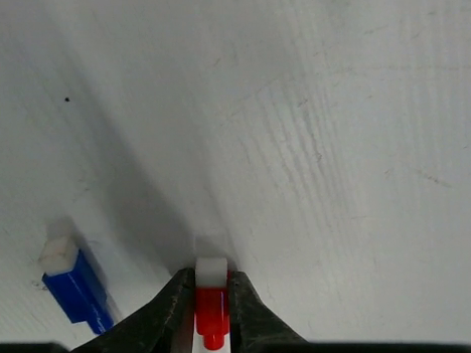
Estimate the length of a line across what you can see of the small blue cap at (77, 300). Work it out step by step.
True size ~ 1.5 cm
Edges: (64, 310), (101, 284)
Size in pixels = sqrt((101 - 64)**2 + (310 - 284)**2) = 45 px
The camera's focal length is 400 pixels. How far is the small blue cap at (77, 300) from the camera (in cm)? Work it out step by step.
Depth = focal length * true size / size in pixels = 400 * 1.5 / 45 = 13.3 cm
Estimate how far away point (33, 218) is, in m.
0.130
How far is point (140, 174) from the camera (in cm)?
12.4
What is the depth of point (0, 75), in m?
0.104
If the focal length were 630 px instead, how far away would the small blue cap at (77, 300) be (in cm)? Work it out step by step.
Depth = focal length * true size / size in pixels = 630 * 1.5 / 45 = 21.0 cm
